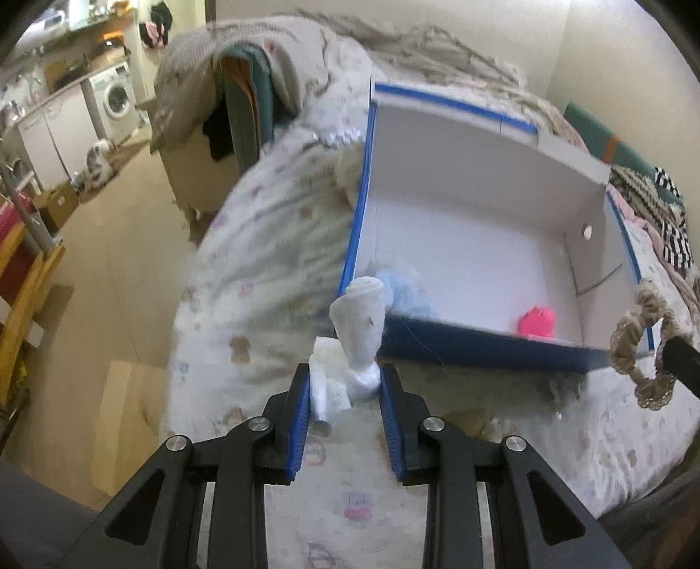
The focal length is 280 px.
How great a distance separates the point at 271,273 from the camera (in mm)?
291

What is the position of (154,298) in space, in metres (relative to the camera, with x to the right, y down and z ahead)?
(-0.675, 0.039, 0.790)

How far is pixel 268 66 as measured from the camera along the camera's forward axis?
1.251 feet

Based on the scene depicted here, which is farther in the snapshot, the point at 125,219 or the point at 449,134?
the point at 125,219

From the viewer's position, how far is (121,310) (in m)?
0.746

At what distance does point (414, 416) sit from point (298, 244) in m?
0.267

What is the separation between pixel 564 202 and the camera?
0.287 m

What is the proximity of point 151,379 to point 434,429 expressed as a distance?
0.667 m

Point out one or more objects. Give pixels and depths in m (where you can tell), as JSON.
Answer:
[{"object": "light blue plush", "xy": [405, 289], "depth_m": 0.234}, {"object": "floor", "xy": [101, 262]}, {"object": "blue box", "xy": [484, 348], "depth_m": 0.175}, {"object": "printed white cover", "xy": [267, 244], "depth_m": 0.310}, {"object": "white rolled sock", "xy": [358, 334], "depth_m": 0.102}, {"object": "pink soft toy", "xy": [538, 323], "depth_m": 0.240}]

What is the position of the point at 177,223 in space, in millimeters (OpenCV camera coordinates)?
(-726, -266, 996)

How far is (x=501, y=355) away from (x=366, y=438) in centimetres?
12.7

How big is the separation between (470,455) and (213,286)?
29.0 cm

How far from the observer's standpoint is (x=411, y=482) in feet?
0.204

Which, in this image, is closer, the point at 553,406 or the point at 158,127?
the point at 553,406

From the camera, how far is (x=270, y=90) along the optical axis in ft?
1.416

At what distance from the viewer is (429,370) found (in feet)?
0.790

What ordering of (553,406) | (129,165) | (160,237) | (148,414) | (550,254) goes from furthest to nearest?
(129,165), (160,237), (148,414), (550,254), (553,406)

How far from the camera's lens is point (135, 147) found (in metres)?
1.542
